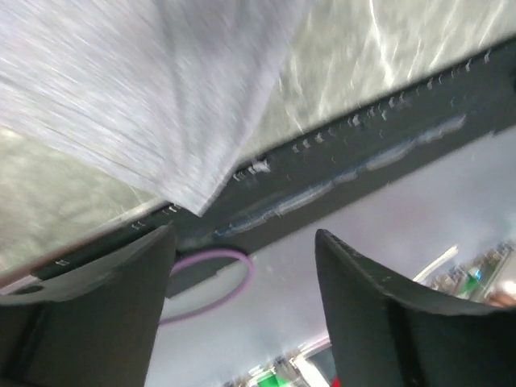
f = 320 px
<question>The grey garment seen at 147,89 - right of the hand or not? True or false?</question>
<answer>false</answer>
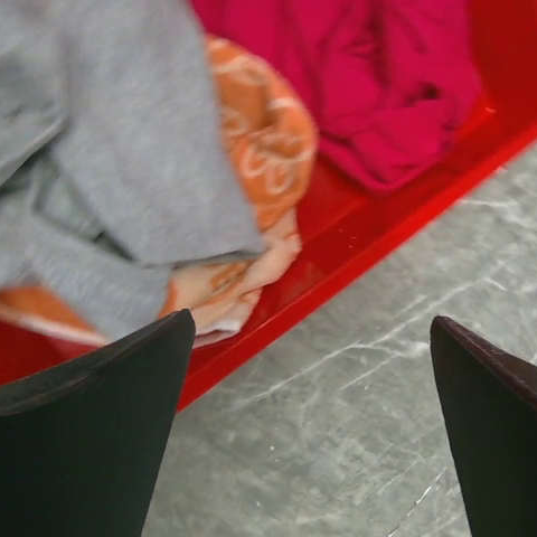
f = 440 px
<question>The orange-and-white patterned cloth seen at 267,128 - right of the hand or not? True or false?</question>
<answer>false</answer>
